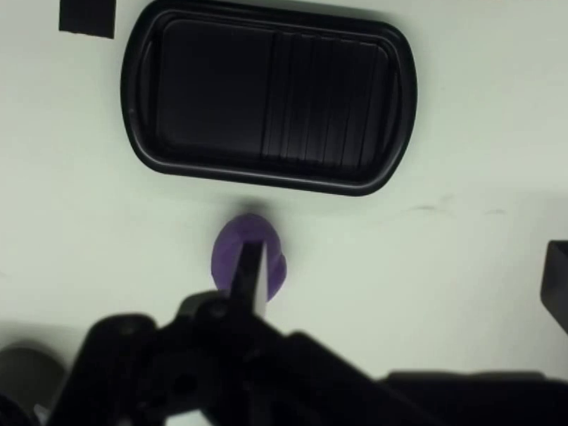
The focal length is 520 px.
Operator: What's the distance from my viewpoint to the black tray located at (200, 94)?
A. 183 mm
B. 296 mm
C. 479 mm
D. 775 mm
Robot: C
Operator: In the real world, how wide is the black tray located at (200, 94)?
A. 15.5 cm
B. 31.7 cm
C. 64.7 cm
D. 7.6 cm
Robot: A
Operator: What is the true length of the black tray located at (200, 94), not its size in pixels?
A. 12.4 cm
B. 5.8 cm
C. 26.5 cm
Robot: C
